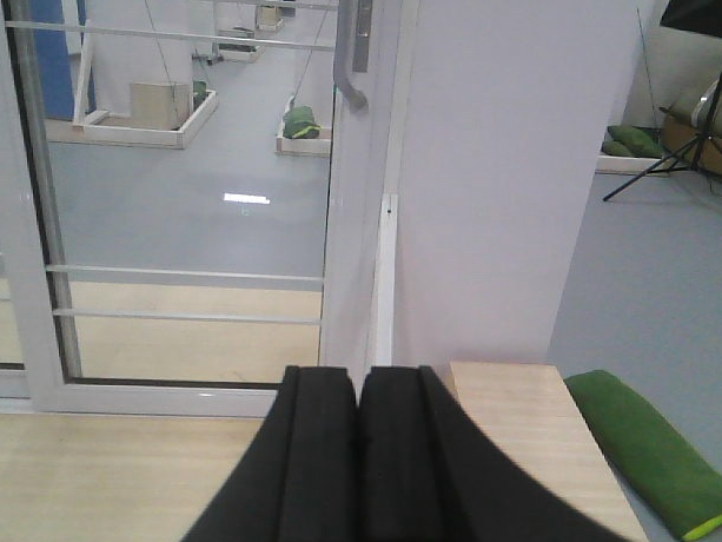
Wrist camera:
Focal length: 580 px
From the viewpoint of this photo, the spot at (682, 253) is 2.6 metres away.
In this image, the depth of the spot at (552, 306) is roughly 1.3 metres.
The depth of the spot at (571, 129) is 1.1 metres.
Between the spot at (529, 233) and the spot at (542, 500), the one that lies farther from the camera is the spot at (529, 233).
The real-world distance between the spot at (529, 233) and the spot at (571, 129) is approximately 0.2 metres.
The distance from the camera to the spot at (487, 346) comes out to 1.3 metres.
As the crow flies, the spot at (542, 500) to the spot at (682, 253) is 2.8 metres.
